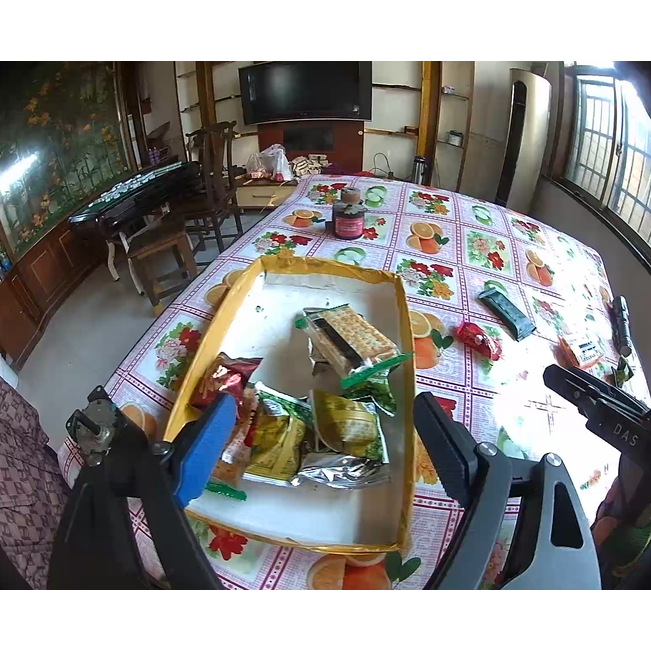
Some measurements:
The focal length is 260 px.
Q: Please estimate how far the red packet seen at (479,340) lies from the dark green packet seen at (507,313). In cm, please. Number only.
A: 8.9
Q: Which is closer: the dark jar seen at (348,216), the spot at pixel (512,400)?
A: spot at pixel (512,400)
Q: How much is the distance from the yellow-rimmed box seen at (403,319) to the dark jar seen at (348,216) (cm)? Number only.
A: 22.3
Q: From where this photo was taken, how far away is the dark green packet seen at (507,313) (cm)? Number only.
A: 29.2
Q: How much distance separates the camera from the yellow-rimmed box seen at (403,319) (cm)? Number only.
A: 26.4
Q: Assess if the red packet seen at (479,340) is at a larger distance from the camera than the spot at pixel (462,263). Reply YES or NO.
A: NO
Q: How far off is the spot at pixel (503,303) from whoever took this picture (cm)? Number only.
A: 30.7
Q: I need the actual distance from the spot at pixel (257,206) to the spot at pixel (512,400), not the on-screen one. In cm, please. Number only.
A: 239.6
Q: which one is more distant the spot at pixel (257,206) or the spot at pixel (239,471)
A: spot at pixel (257,206)
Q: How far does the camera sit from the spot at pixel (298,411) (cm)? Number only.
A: 17.4
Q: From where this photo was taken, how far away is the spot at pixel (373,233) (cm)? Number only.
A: 44.9
